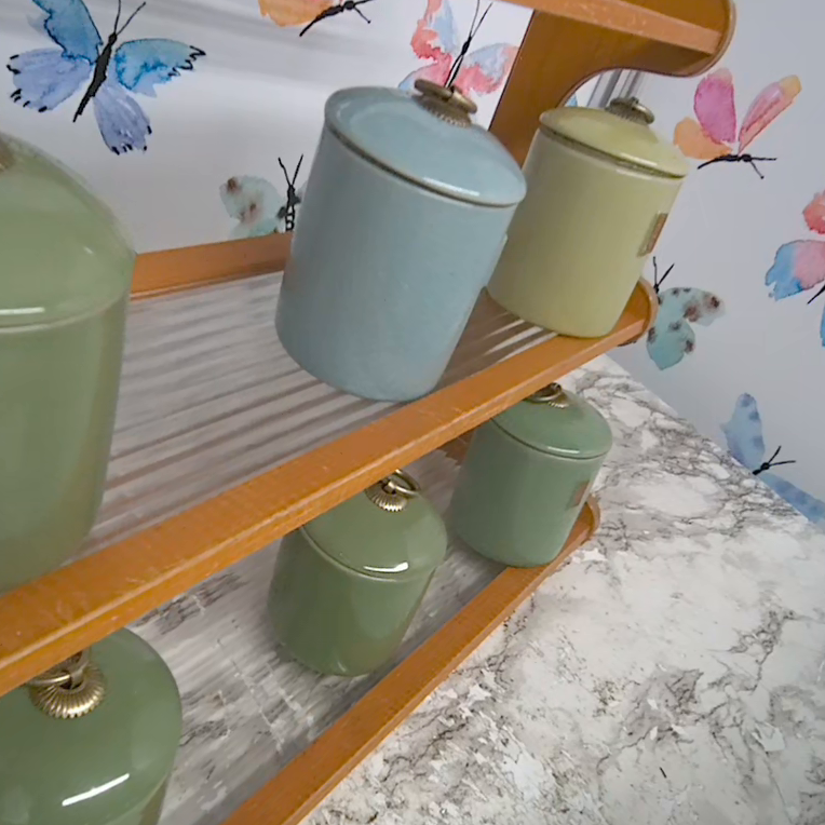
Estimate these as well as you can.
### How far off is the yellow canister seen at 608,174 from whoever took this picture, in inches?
About 13.5 inches

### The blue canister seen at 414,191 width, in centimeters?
About 7.5 centimeters

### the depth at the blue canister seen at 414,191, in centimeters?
About 24.2 centimeters

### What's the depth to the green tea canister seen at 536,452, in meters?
About 0.402 meters

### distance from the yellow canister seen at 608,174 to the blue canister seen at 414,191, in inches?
About 6.1 inches

